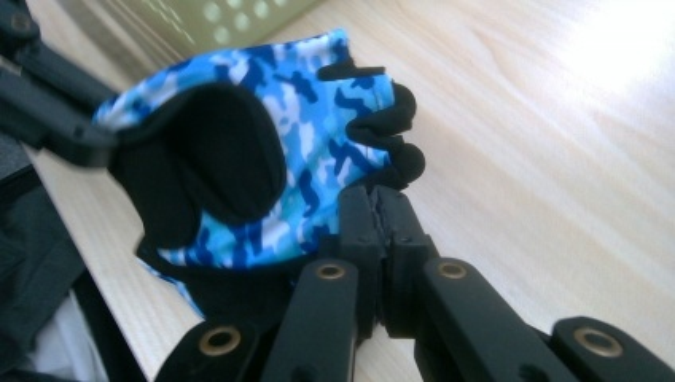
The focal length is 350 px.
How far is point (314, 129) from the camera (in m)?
0.128
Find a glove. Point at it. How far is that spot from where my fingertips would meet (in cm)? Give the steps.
Where the fingertips would meet: at (364, 211), depth ≈ 11.2 cm
Glove: at (261, 126), depth ≈ 12.3 cm
Forward = object depth − fingertip depth = 12.3 − 11.2 = 1.1 cm
Right of the fingertips ≈ -3.5 cm
Down from the fingertips ≈ -2.9 cm
Straight-line distance = √(forward² + right² + down²) = √(1.1² + (-3.5)² + (-2.9)²) = 4.7 cm
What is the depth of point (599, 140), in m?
0.183
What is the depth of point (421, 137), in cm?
19.1
